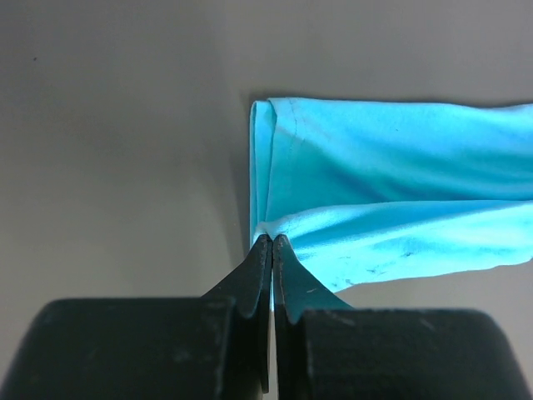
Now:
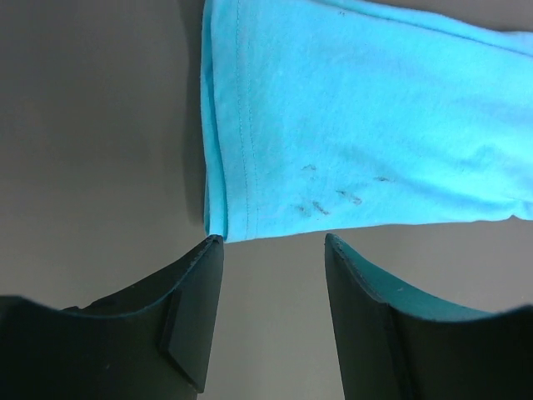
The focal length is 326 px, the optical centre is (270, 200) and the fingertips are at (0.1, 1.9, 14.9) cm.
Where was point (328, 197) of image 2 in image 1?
[359, 275]
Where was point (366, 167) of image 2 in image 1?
[394, 250]
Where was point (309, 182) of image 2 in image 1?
[343, 266]
